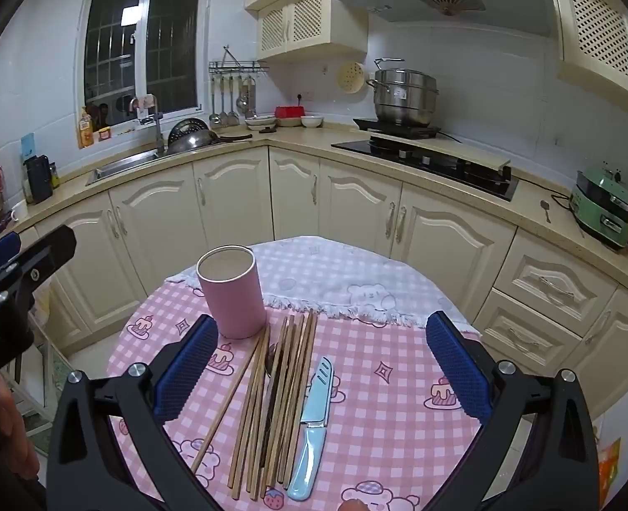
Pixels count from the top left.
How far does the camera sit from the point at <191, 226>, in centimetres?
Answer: The point at <191, 226> sits about 118.1 cm away.
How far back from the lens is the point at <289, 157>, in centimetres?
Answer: About 117.6 cm.
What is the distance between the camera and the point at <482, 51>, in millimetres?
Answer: Close to 697 mm.
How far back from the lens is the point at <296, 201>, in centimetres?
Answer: 127.4 cm, roughly.
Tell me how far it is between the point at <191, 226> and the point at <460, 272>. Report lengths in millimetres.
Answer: About 1194 mm apart.
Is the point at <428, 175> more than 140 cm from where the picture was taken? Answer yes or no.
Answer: no
